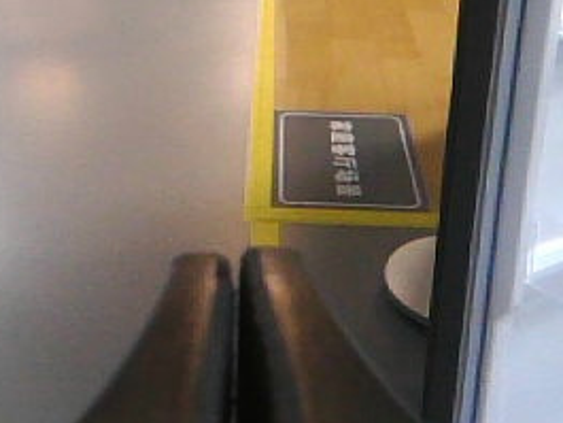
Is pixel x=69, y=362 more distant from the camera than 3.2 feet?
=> Yes.
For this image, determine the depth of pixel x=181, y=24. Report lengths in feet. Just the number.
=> 9.5
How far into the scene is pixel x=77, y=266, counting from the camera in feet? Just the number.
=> 6.0
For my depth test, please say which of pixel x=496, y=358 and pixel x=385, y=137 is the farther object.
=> pixel x=385, y=137
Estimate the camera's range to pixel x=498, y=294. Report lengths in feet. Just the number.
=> 3.6
